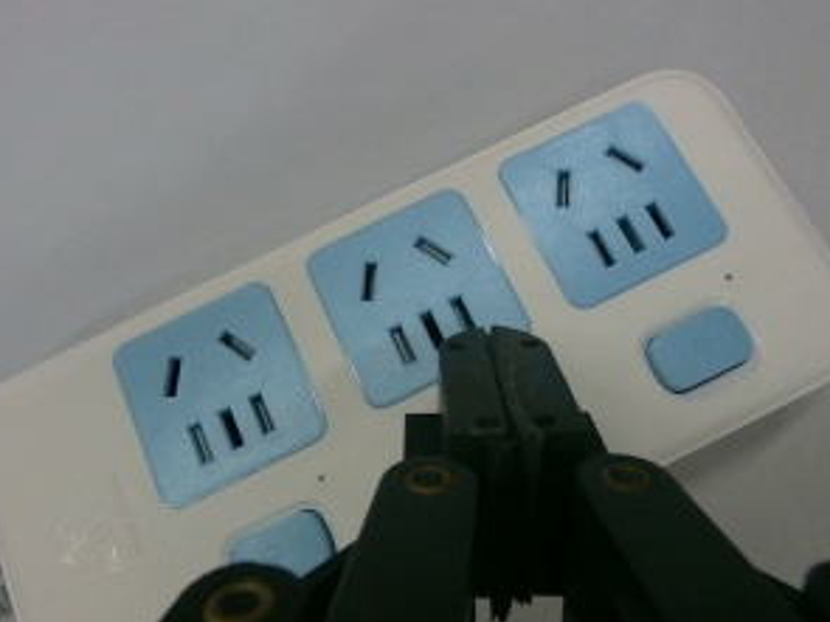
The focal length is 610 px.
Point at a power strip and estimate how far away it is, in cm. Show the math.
Position in the image: (184, 451)
Edge pixels: (6, 572), (793, 204)
Apparent size = √((793 - 6)² + (572 - 204)²) = 869 px
True size ≈ 16.8 cm
Distance from the camera = focal length × true size / apparent size = 610 × 16.8 / 869 = 11.8 cm
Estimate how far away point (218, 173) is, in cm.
16.3
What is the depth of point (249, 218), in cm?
15.9
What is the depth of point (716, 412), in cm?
11.3
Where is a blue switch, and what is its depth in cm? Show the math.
Position in the image: (701, 347)
Edge pixels: (656, 371), (744, 327)
Apparent size = √((744 - 656)² + (371 - 327)²) = 98 px
True size ≈ 1.9 cm
Distance from the camera = focal length × true size / apparent size = 610 × 1.9 / 98 = 11.8 cm
